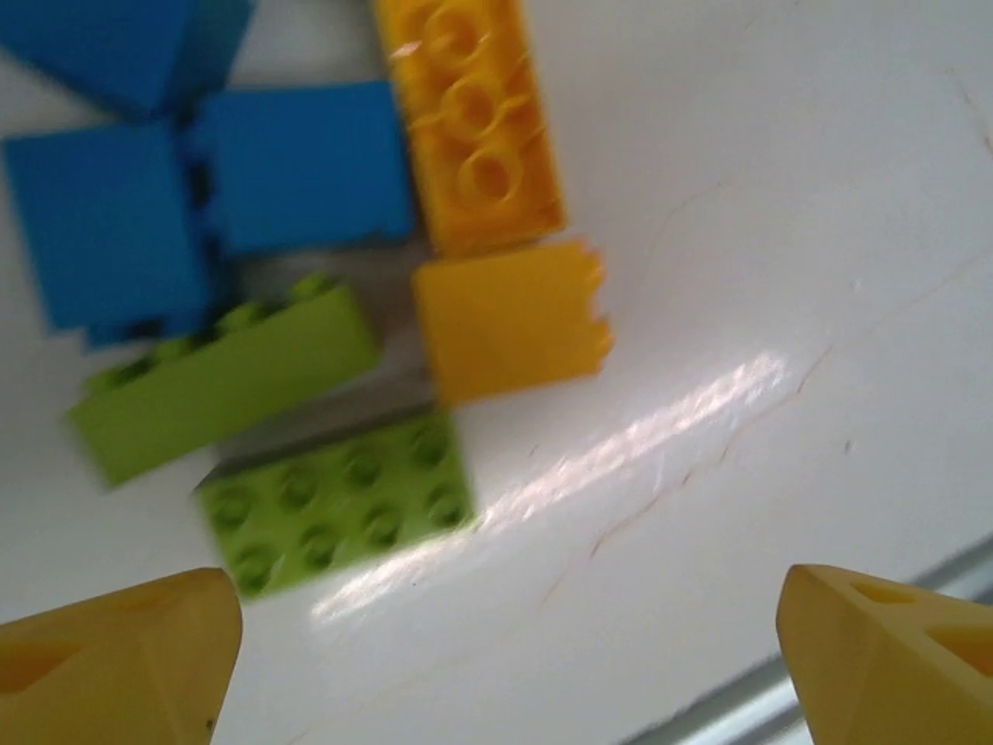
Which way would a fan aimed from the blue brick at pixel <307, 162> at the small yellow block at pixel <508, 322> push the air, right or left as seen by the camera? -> right
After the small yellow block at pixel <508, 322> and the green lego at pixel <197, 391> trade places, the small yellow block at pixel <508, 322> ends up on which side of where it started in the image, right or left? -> left
